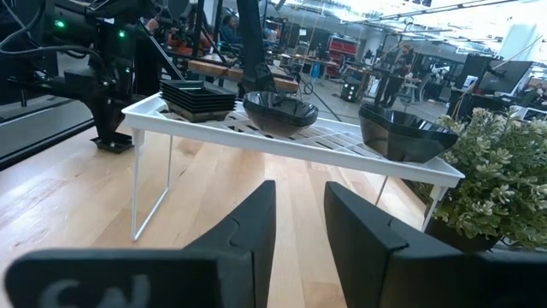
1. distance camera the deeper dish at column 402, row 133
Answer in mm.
285 mm
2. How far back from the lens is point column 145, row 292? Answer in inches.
1.4 in
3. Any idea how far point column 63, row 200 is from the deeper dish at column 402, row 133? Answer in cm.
40.8 cm
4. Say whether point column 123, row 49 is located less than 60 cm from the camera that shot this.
yes
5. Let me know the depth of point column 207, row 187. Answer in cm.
44.7 cm
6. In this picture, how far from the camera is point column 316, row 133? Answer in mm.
327 mm
